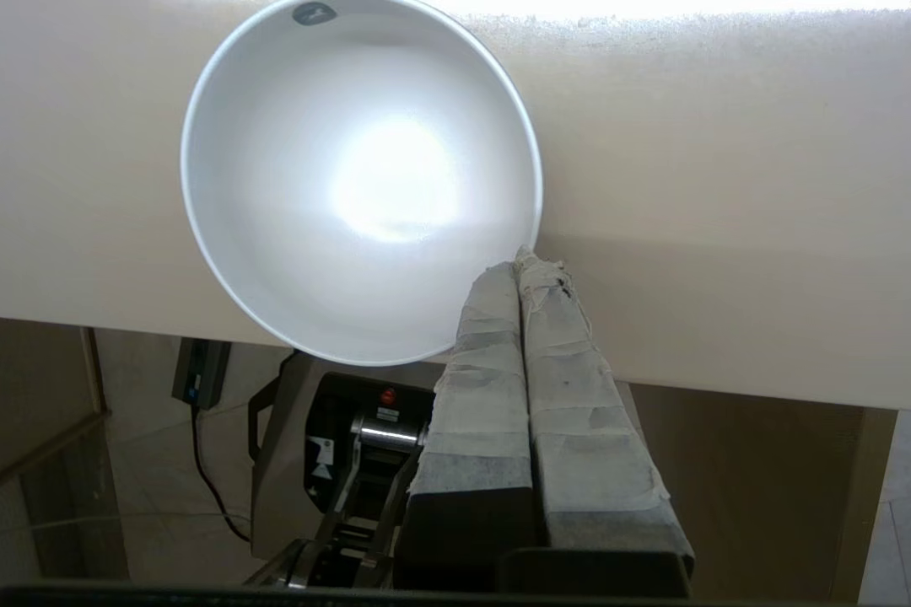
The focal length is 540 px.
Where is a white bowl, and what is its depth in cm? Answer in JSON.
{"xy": [363, 165], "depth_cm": 21.7}
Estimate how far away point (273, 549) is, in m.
1.241
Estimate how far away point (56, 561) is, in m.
1.486
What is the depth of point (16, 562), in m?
1.354
